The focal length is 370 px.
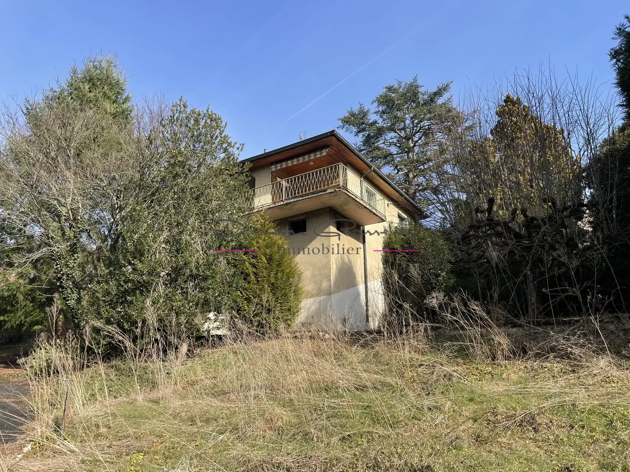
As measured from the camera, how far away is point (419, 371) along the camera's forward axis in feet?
19.4

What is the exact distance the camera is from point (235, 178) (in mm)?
12438

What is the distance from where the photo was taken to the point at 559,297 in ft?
29.0

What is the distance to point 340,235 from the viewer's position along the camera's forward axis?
14344 millimetres

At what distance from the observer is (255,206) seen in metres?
14.5

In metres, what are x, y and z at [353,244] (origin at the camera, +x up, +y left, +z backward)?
(-0.35, -1.57, -14.97)

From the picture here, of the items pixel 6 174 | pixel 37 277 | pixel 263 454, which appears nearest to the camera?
pixel 263 454

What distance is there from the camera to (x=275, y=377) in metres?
6.18

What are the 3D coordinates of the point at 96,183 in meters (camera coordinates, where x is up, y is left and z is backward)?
(1.67, 6.99, -11.92)

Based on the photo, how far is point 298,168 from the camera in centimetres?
1577

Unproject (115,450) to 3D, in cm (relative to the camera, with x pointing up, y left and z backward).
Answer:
(-264, 244, -457)

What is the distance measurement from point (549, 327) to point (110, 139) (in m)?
14.3

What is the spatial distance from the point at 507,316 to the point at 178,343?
7788mm

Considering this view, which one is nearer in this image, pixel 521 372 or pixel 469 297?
pixel 521 372

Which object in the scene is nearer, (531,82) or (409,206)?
(531,82)

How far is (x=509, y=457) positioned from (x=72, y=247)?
39.7ft

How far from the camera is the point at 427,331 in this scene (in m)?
8.22

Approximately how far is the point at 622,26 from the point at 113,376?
52.0 ft

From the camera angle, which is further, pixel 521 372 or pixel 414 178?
pixel 414 178

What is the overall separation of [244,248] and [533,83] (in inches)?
359

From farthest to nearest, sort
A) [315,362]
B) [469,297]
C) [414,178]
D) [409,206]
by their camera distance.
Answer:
[414,178]
[409,206]
[469,297]
[315,362]

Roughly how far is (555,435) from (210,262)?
29.6 feet

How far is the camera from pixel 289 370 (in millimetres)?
6277
